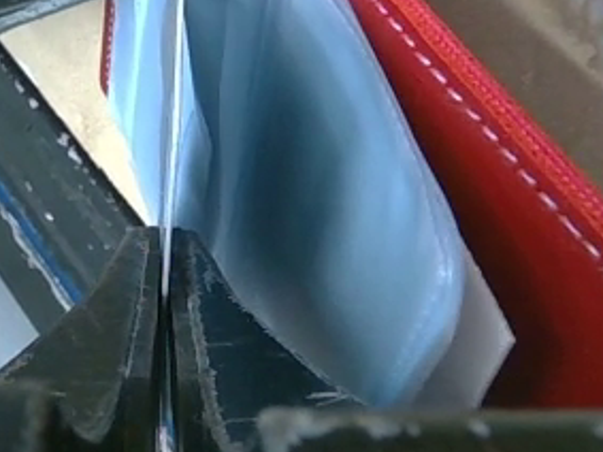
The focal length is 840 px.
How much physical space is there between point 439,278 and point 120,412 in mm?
47

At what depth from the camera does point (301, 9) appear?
0.120 metres

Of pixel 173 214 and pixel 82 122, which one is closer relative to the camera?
pixel 173 214

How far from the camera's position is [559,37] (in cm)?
12.6

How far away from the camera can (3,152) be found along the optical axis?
0.296 meters

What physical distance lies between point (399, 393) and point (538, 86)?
5.2 cm

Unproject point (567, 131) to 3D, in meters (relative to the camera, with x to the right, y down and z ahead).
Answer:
(0.040, -0.015, 0.132)

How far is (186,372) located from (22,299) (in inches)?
10.49

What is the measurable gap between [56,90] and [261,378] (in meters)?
0.190

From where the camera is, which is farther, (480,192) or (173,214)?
(173,214)

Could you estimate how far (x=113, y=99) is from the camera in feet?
0.688

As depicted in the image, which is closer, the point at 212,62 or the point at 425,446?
the point at 425,446

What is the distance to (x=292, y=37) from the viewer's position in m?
0.123

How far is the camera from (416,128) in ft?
0.372

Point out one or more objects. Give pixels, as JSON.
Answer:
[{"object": "thin credit card", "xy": [177, 60]}]

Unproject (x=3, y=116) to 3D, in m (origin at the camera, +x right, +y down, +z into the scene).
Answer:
(-0.105, -0.038, 0.283)

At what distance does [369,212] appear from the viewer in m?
0.115

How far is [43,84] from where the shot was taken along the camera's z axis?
256mm
